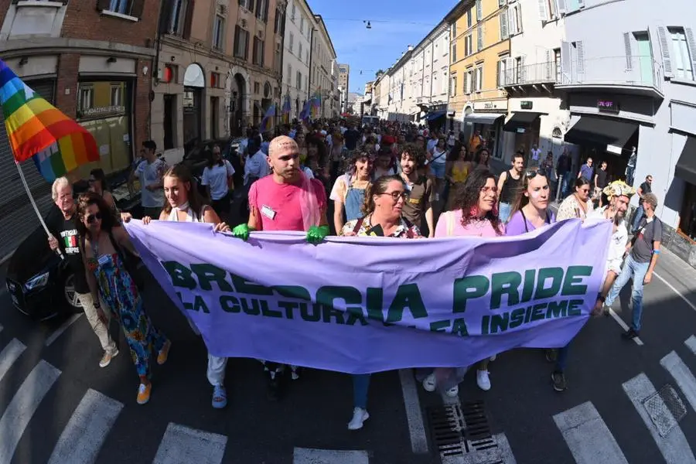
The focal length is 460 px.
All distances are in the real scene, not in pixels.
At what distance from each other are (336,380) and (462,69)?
1577 inches

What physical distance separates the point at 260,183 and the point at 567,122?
21.2m

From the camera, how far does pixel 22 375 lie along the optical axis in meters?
4.29

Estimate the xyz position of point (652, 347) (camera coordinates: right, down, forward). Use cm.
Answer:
(342, 130, 521)

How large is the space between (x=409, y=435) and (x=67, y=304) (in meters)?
4.22

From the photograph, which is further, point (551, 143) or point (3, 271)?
point (551, 143)

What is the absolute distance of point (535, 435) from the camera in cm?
366

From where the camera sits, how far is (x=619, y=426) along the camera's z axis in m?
3.81

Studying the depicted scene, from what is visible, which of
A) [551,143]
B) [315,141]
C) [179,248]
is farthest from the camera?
[551,143]

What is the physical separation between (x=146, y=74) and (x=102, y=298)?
14.4m

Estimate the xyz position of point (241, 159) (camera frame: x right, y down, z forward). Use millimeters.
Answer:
(-2786, -1895, 12125)

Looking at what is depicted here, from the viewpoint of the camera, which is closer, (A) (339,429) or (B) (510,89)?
(A) (339,429)

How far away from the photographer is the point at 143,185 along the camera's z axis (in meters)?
7.11

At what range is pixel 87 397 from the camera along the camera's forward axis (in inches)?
157

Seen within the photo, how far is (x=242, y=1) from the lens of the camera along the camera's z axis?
2575 centimetres

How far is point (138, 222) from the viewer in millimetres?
3664

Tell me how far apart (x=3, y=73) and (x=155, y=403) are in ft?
11.3

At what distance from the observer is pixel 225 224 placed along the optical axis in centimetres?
360

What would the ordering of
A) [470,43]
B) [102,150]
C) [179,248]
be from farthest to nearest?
[470,43] > [102,150] > [179,248]

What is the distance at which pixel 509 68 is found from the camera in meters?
27.5

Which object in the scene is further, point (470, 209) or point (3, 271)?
point (3, 271)

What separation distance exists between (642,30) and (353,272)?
53.8ft

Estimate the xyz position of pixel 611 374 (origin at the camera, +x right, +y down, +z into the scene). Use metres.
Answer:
(2.61, 1.41, 4.58)
